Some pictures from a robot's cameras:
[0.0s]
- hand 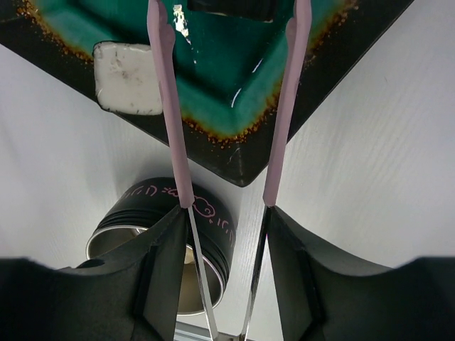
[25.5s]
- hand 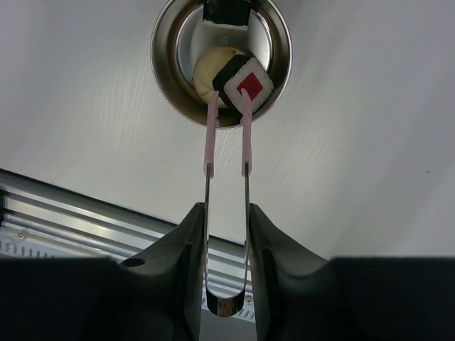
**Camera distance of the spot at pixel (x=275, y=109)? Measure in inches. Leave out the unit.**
12.2

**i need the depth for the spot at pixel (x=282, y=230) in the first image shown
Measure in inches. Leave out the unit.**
4.2

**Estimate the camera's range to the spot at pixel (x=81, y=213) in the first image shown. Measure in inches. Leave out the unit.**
12.0

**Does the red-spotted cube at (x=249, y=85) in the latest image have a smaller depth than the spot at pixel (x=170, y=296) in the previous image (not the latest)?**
no

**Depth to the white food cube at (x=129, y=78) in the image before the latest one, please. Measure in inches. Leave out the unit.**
6.3

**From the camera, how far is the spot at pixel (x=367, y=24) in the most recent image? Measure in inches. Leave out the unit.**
10.6

